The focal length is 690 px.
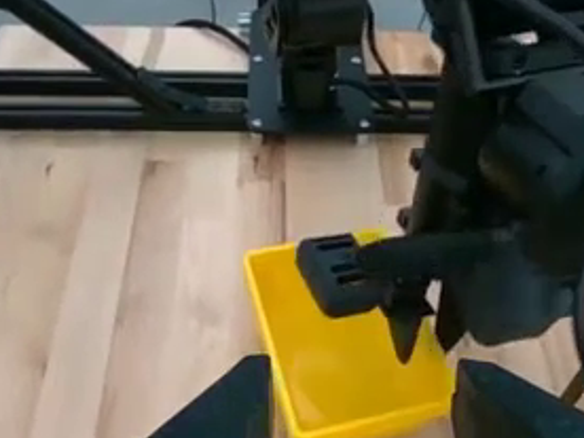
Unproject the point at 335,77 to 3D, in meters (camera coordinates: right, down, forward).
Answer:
(0.044, -0.143, 0.704)

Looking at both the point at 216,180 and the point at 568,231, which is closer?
the point at 568,231

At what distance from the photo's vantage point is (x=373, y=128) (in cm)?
71.2

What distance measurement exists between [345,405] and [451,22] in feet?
0.99

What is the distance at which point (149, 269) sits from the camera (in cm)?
59.4

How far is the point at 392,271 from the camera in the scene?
37.5 cm

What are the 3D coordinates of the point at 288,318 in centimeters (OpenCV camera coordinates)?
(-0.2, 7.9, 54.1)

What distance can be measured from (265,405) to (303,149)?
2.044 ft

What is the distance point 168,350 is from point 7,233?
0.19 m

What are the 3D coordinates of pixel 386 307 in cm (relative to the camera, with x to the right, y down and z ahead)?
(5.7, 5.4, 40.9)

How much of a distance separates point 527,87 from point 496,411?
0.25 metres

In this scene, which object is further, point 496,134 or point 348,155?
point 348,155

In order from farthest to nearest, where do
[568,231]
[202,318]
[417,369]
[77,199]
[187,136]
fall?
[187,136] → [77,199] → [202,318] → [417,369] → [568,231]

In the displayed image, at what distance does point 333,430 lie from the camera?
0.44 meters

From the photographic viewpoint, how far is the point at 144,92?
2.257 feet

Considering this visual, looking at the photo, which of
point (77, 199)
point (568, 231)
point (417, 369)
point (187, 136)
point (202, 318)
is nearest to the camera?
point (568, 231)

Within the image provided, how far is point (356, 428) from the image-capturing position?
44.8 centimetres

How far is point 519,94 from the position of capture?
1.016 feet

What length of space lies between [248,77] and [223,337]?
0.31 m

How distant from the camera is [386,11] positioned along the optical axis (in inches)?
79.91

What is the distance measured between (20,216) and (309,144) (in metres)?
0.29

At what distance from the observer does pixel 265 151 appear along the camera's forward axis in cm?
70.2
